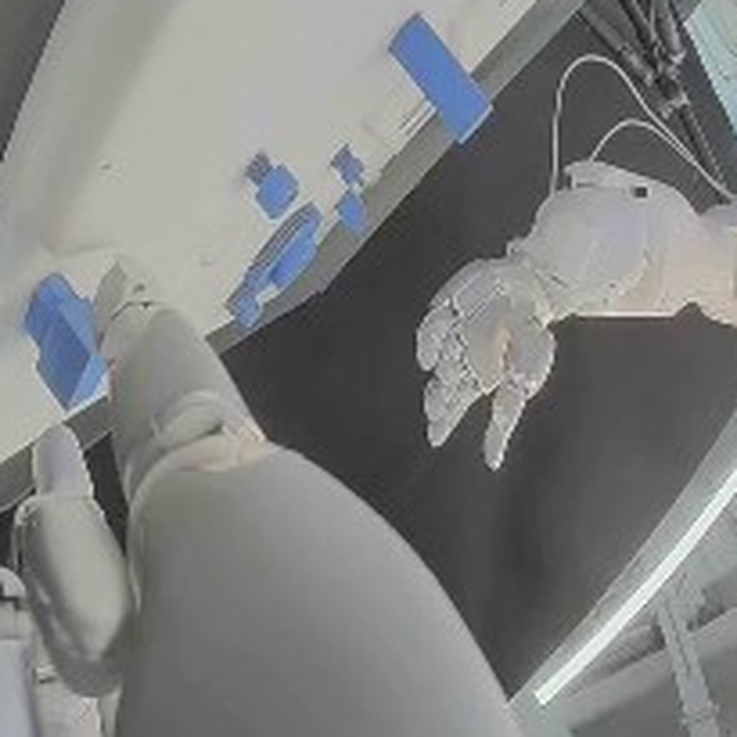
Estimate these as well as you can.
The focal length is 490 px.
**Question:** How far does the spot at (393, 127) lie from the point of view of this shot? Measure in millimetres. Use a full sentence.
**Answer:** Along the camera's viewing axis, the spot at (393, 127) is 327 mm out.

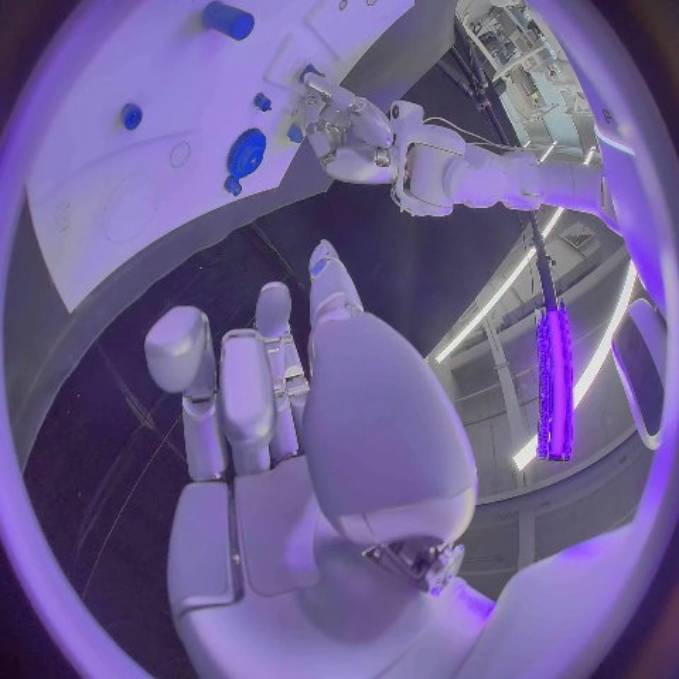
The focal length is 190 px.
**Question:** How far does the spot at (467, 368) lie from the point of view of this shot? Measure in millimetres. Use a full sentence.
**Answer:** Along the camera's viewing axis, the spot at (467, 368) is 2639 mm out.

